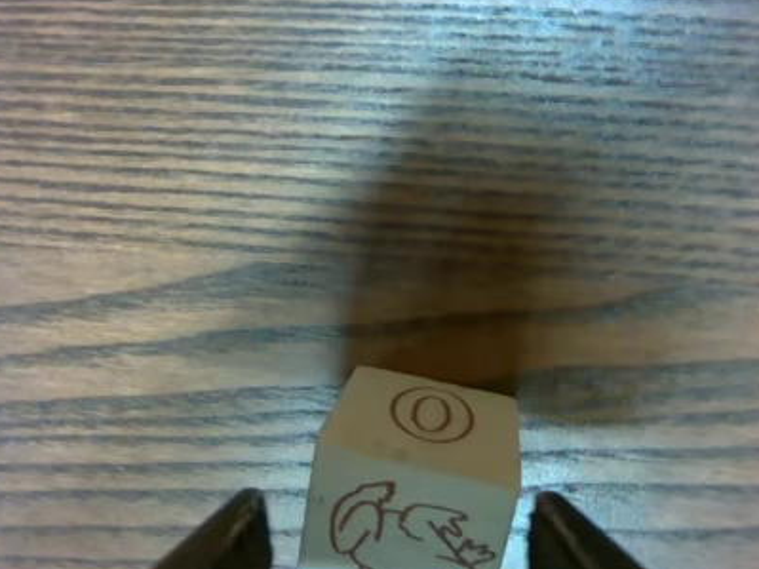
Your fingertips get to the pale block seen at (415, 461) if you move the hand 3 mm to the right, 11 mm up and 1 mm forward.
